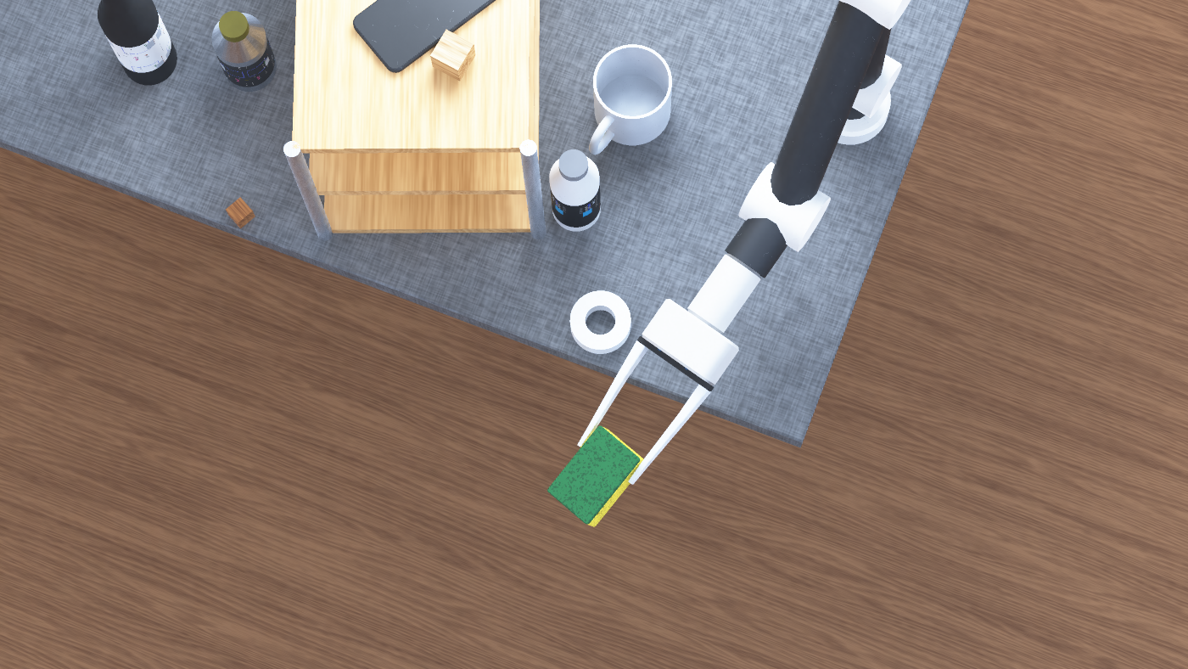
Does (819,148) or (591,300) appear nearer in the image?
(819,148)

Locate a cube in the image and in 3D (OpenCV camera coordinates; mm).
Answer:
(452, 55), at (-136, -268, 2535)

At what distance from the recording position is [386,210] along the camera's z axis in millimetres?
2811

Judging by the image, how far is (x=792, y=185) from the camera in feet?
8.532

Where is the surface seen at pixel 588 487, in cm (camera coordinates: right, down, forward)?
(-0.6, 15.3, 263.8)

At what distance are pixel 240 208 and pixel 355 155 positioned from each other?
0.187 meters

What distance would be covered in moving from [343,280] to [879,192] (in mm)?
1014

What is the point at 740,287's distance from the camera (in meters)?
2.630

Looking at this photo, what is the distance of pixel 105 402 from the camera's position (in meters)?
3.560

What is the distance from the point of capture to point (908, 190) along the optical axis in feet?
11.873

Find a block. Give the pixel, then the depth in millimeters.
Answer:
[240,212], 2805 millimeters

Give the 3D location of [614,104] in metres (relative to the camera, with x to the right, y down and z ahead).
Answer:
(0.022, -0.248, 2.847)

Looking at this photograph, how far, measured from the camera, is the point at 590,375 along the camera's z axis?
3560 mm

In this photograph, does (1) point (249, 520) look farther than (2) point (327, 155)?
Yes

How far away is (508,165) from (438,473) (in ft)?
3.049

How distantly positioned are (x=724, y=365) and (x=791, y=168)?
21.0cm

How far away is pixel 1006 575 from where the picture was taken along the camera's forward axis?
3484mm

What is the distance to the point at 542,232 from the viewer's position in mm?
2794

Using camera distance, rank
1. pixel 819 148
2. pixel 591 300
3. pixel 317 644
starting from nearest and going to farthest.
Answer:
pixel 819 148, pixel 591 300, pixel 317 644
